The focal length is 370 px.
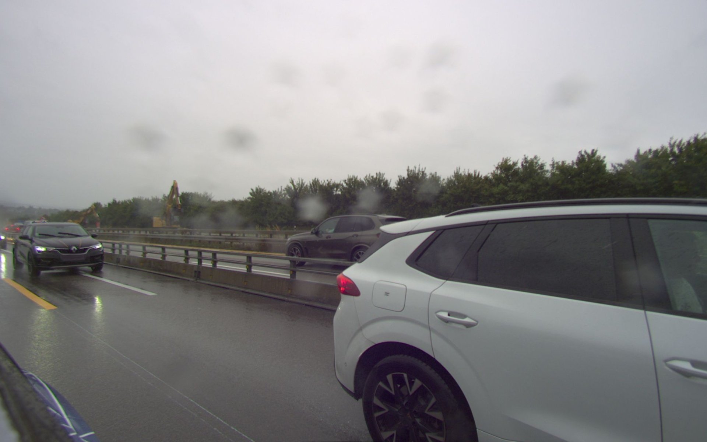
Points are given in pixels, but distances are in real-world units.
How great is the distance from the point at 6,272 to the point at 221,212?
194 feet

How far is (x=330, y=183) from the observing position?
178 ft

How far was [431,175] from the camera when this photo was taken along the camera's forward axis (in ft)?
152

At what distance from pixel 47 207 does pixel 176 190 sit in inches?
892

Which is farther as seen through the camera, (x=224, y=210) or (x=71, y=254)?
(x=224, y=210)

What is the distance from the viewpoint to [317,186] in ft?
182

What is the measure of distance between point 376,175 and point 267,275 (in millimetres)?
38233

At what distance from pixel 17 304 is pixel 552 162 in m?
40.2

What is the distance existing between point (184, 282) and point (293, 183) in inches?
1965

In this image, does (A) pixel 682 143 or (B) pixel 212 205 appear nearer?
(A) pixel 682 143

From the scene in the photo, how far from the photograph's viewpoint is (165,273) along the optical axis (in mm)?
10777

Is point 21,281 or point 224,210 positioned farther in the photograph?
point 224,210

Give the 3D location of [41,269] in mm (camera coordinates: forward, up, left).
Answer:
(11027, -1437, 9203)

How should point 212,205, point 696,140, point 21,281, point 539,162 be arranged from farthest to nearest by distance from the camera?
point 212,205, point 539,162, point 696,140, point 21,281

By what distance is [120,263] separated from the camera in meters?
13.3

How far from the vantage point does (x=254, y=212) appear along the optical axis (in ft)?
211

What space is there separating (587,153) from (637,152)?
3593mm

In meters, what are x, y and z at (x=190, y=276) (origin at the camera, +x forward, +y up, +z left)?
(9.75, -1.47, 4.17)

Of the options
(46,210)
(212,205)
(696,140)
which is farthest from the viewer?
(212,205)

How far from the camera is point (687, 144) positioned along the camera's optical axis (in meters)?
28.6

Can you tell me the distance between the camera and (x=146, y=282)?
453 inches

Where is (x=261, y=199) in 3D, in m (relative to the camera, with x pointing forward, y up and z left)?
(63.92, 3.38, 14.95)

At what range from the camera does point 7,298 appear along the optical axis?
7.63 meters
